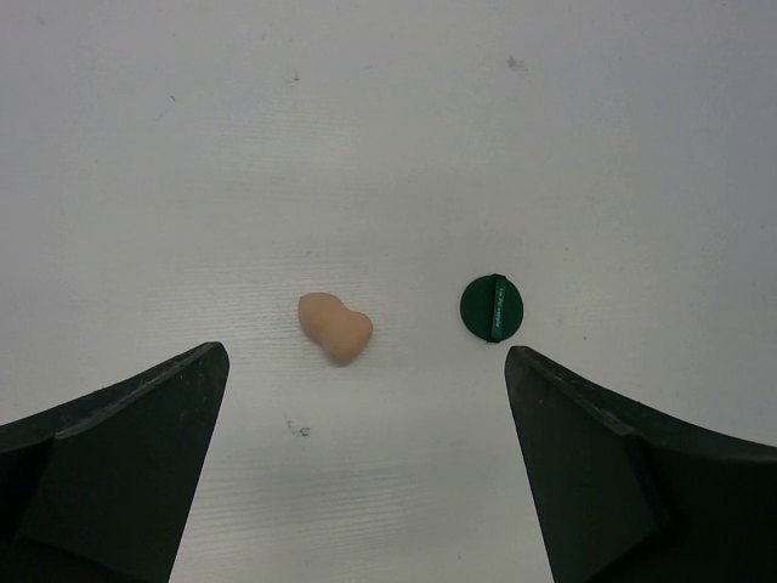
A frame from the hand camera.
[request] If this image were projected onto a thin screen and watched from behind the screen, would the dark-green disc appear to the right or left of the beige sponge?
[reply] Left.
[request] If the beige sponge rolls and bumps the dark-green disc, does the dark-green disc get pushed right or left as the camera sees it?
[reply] Right.
